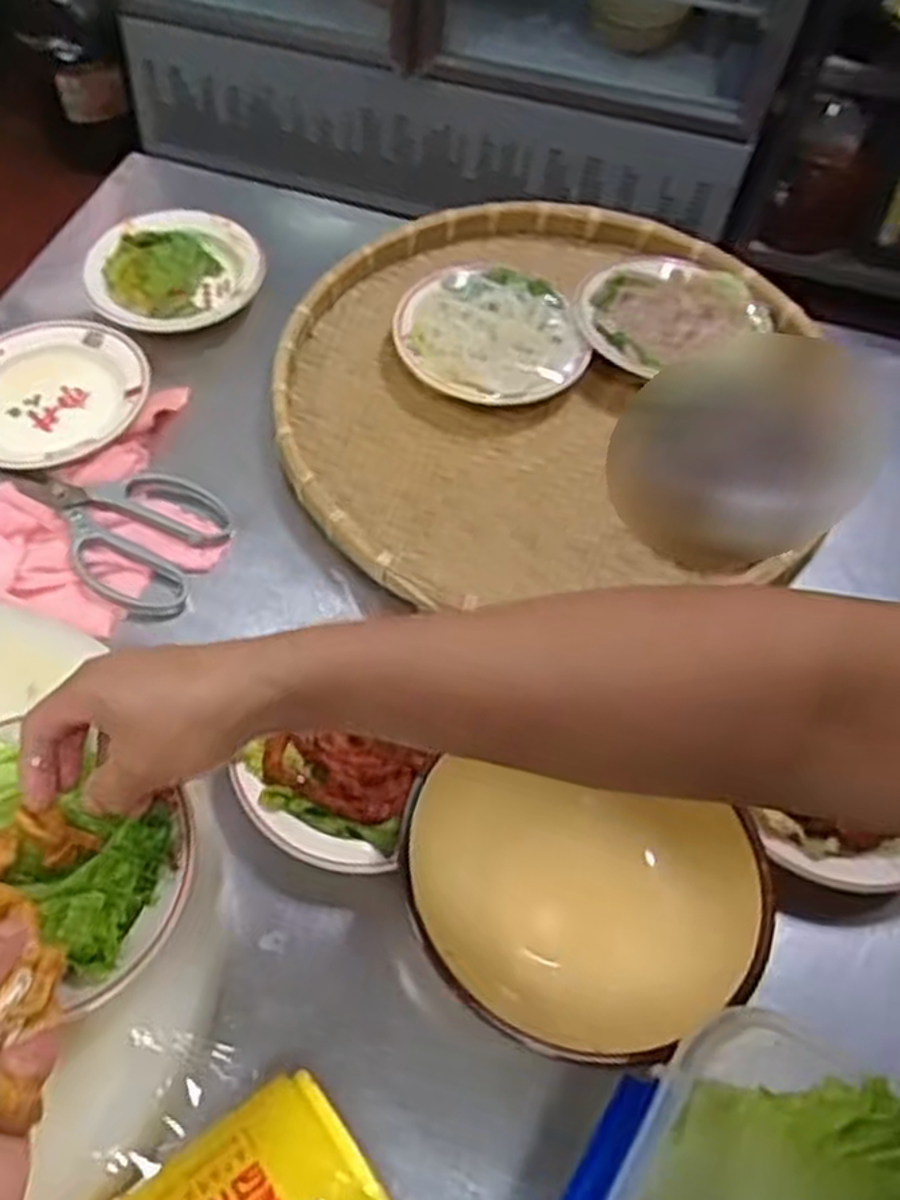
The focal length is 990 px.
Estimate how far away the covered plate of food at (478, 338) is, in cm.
77.9
